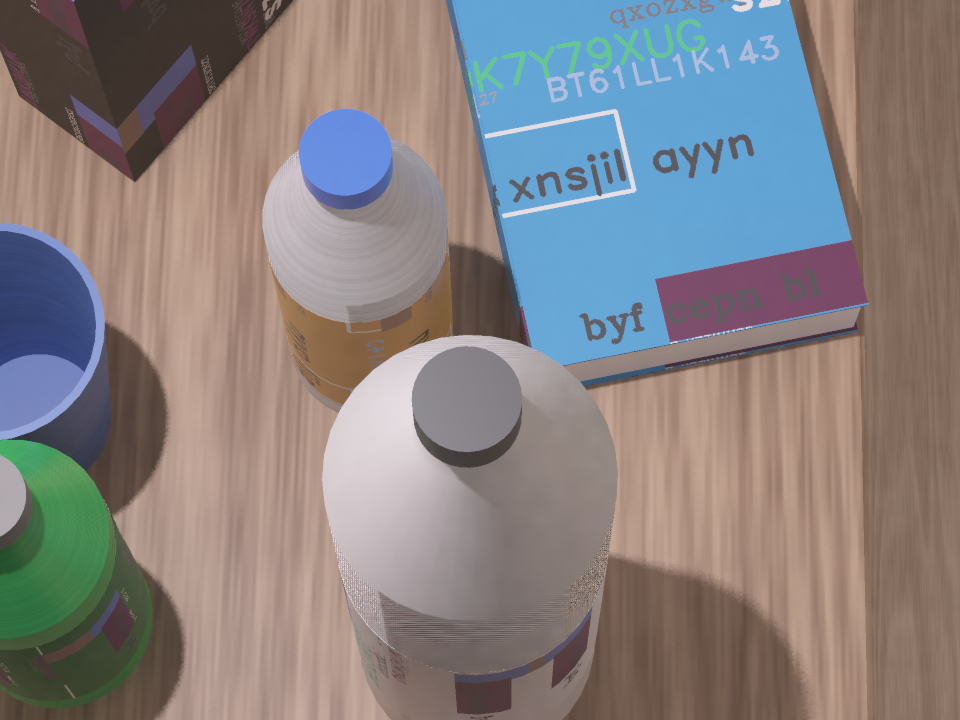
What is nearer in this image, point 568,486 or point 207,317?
point 568,486

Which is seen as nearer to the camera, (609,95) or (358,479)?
(358,479)

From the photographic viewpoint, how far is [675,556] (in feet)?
3.541

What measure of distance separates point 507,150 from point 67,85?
6.63 inches

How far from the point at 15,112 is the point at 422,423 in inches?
16.47

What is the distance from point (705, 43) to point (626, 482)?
0.173 meters

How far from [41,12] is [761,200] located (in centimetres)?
28.1

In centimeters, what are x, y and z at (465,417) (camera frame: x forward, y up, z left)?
(77.2, -1.6, 0.4)

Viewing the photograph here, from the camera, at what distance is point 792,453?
1091 millimetres

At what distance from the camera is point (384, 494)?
2.676ft

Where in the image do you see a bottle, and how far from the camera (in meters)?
(356, 252), 0.948 meters

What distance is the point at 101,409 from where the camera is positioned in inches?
41.17

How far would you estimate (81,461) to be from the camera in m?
1.072

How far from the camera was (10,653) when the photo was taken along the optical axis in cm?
96.9

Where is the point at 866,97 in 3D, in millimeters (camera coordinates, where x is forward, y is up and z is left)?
(2056, 189, -278)

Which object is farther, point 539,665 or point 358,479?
point 539,665

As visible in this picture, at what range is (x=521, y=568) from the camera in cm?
82.4

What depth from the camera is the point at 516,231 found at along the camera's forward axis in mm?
1084
